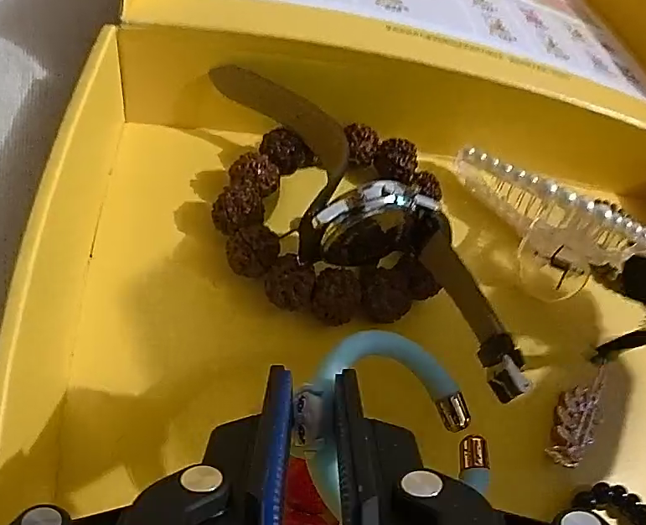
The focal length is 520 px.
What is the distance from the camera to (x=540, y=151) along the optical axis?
0.789 ft

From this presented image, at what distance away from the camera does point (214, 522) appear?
0.072m

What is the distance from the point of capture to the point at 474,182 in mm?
230

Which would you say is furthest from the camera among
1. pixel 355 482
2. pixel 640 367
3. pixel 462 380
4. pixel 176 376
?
pixel 640 367

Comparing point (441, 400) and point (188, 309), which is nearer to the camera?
point (441, 400)

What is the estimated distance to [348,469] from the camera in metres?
0.085

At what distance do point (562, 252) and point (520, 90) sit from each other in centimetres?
7.3

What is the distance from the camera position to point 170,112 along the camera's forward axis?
0.211 metres

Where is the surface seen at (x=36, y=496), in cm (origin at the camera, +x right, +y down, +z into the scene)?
(-8.1, 6.8, 12.1)

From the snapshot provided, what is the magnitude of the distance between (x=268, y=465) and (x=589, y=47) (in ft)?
0.979

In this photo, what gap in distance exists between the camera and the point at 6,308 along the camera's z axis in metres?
0.115

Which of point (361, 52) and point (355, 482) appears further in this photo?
point (361, 52)

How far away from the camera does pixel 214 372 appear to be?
0.562 feet

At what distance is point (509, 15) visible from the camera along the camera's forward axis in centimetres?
25.3

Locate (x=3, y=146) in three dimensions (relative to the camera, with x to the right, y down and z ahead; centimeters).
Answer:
(-12.7, -4.6, 17.6)

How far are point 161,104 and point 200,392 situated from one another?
0.121m

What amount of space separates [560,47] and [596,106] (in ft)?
0.168

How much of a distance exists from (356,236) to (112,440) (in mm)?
106

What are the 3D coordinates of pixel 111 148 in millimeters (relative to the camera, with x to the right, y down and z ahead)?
(-85, -46, 194)

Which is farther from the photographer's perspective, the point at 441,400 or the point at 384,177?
the point at 384,177

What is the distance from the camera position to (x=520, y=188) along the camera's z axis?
0.696ft

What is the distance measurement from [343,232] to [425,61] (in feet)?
0.282

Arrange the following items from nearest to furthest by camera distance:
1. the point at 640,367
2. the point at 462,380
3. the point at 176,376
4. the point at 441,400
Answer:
the point at 441,400
the point at 176,376
the point at 462,380
the point at 640,367
